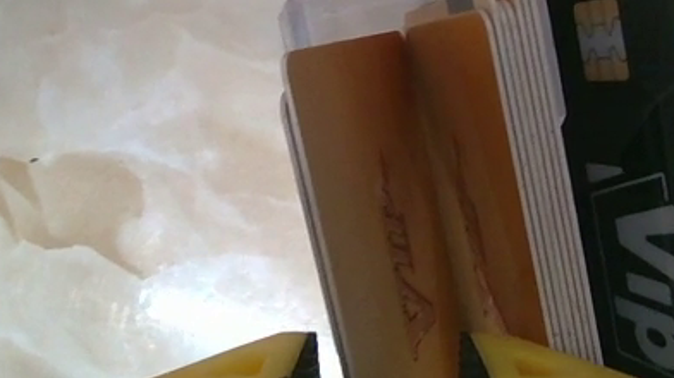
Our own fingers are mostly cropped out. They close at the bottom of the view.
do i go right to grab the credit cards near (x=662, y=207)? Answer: Yes
